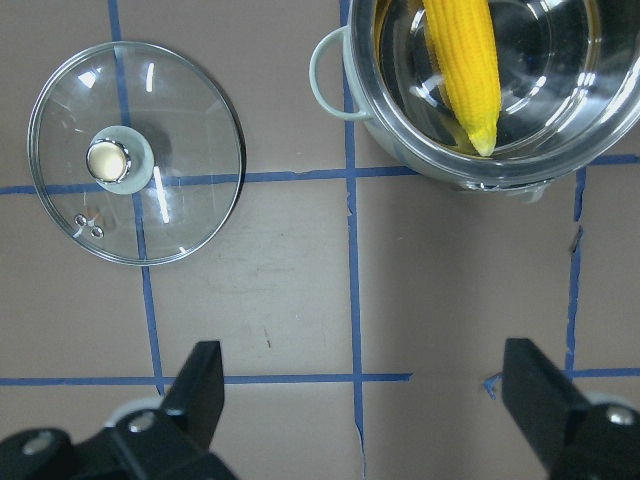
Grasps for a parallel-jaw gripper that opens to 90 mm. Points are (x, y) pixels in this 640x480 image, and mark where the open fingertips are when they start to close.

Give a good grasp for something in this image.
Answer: [[84, 175], [162, 143]]

